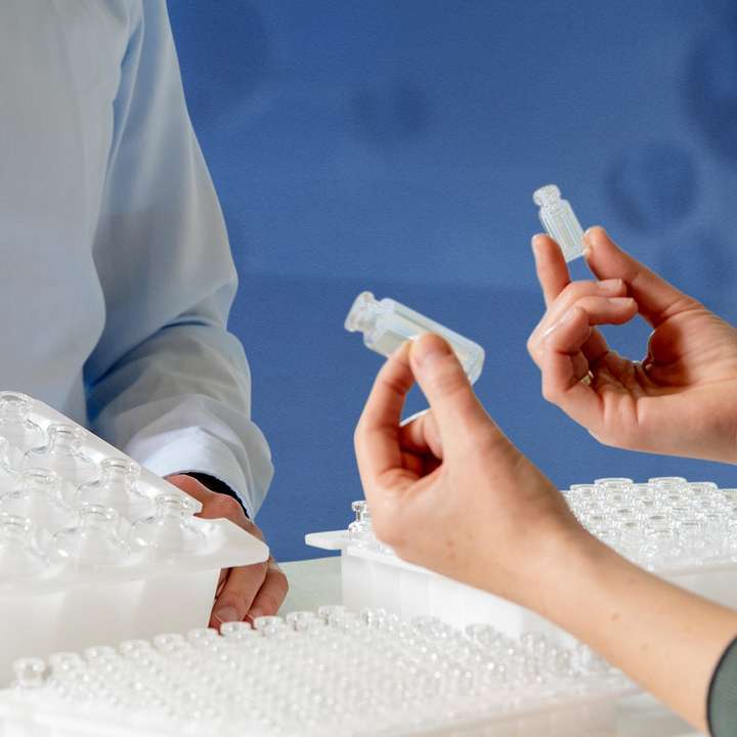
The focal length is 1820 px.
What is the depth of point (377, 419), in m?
0.659
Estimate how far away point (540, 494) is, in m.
0.623
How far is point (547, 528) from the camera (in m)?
0.618
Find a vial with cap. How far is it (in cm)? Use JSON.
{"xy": [404, 328], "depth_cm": 72.2}
